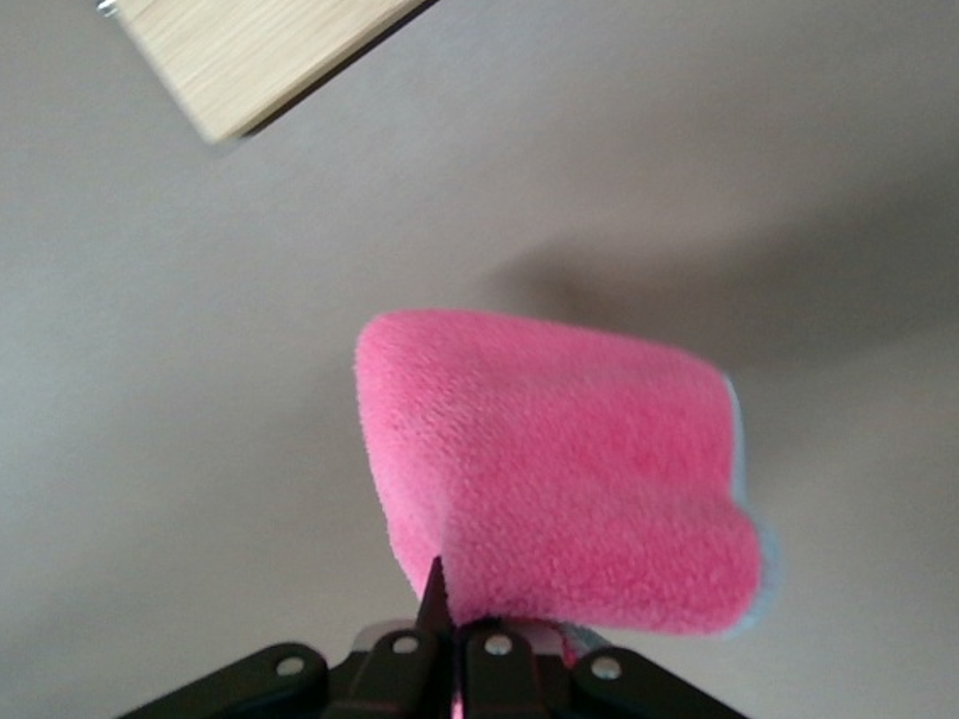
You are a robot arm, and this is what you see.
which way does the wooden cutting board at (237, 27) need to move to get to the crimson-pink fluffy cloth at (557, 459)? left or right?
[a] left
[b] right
b
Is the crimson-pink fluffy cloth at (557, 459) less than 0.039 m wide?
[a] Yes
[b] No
b
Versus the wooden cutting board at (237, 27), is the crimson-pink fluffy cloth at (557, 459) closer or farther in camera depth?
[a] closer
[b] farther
a
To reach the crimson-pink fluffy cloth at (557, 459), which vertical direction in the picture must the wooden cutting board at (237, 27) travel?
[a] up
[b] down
b
